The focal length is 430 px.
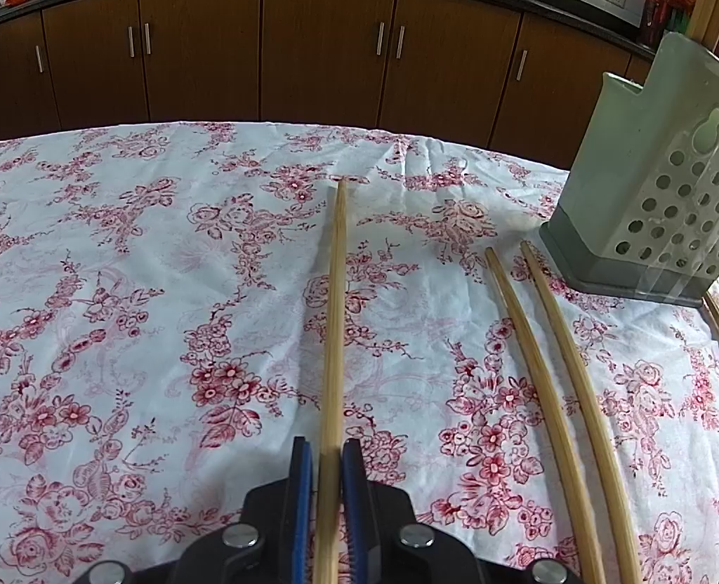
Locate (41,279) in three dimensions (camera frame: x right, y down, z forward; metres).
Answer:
(-0.148, -0.011, 0.163)

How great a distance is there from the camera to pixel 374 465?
126 millimetres

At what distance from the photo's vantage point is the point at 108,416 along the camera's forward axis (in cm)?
12.3

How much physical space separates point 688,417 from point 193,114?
1464 millimetres

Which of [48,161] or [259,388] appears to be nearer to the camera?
[259,388]

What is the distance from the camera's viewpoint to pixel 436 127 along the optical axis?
1.339m

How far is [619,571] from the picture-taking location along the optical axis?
4.13 inches

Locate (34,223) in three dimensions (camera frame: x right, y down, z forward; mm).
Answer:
(-182, -46, 193)

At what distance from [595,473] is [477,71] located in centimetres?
133.8

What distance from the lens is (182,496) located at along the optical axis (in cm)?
10.9

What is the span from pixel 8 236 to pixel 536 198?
331 mm

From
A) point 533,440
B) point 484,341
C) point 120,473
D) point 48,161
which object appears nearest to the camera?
point 120,473

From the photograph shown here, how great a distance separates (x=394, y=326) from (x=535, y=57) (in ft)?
4.458

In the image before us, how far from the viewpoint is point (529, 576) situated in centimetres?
6.1

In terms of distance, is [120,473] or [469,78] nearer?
[120,473]

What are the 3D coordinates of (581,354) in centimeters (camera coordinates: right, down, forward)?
(10.1, 2.5, 17.7)

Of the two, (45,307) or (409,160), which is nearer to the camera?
(45,307)

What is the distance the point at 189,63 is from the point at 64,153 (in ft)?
3.688

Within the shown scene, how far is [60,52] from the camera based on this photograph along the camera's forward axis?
1.030 metres

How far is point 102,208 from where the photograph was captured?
0.207 metres

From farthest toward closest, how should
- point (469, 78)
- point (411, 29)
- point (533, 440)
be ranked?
point (469, 78) → point (411, 29) → point (533, 440)

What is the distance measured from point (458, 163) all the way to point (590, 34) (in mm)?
1277

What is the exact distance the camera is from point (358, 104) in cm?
128.4
